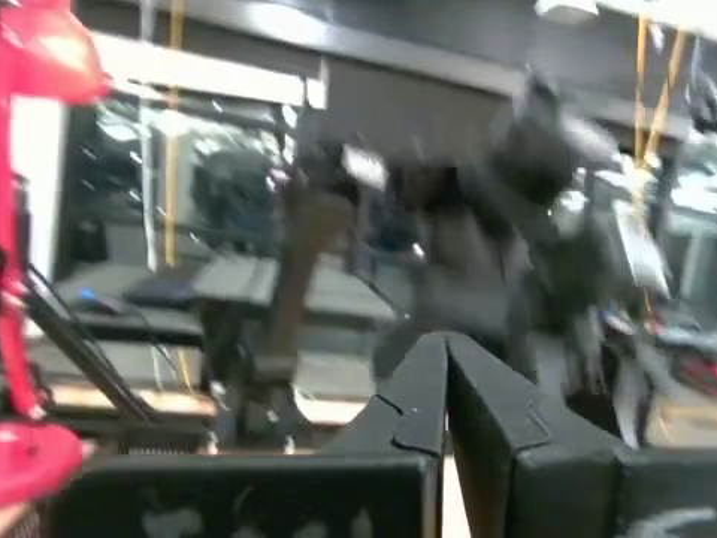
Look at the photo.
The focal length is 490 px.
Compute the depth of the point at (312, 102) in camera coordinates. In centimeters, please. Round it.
383 cm
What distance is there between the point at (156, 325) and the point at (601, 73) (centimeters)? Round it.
414 cm
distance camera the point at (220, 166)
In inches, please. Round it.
154 in
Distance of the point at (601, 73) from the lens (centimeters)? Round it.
391 cm
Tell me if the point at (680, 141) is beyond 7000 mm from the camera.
no
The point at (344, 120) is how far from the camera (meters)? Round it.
3.86 m
